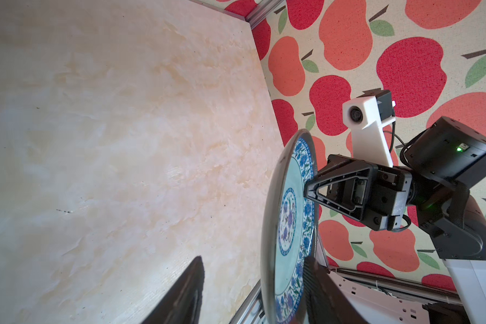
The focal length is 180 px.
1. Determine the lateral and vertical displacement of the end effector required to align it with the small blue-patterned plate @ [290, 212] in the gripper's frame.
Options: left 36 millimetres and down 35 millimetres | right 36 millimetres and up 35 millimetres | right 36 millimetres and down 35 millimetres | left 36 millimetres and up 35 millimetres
right 36 millimetres and down 35 millimetres
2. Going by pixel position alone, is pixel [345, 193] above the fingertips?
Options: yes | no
yes
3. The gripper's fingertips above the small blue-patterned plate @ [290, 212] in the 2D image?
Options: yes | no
no
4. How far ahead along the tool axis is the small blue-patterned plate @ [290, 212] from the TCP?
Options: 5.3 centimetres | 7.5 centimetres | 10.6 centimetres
7.5 centimetres
